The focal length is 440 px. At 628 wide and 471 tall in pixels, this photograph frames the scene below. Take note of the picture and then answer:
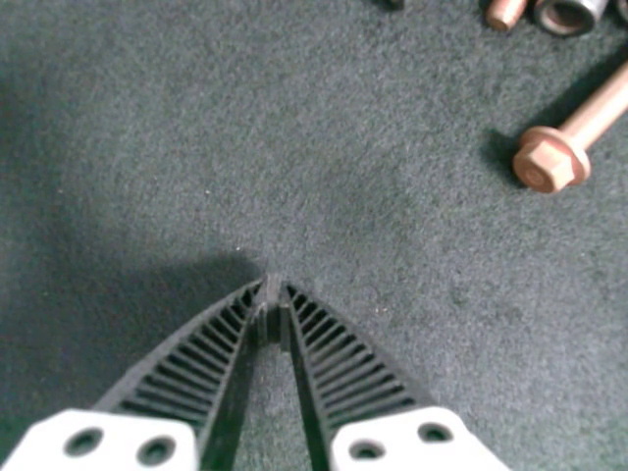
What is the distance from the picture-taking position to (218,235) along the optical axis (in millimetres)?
141

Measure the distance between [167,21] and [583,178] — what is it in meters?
0.136

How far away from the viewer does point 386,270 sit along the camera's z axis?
0.136 m

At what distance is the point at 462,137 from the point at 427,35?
34 mm

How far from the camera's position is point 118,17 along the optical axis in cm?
14.8

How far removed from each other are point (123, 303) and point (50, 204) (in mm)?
41

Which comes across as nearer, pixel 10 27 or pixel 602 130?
pixel 602 130

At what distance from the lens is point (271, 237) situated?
13.9 centimetres

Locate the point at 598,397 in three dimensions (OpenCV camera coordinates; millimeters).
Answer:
(82, 47, 128)

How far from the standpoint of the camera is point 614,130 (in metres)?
0.132

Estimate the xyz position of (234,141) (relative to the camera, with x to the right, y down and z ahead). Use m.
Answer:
(-0.026, -0.030, 0.142)

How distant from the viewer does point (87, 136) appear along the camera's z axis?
0.481ft

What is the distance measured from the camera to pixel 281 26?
143 millimetres

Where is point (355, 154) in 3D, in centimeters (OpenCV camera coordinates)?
(1.3, -2.5, 13.9)

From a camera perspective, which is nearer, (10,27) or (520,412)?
(520,412)

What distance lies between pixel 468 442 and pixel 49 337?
0.132m

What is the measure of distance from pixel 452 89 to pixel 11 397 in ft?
0.563

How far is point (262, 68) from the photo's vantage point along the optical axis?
0.468ft

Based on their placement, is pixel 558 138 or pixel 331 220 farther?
pixel 331 220

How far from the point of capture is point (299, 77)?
14.2 centimetres

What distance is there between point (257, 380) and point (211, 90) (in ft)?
0.305
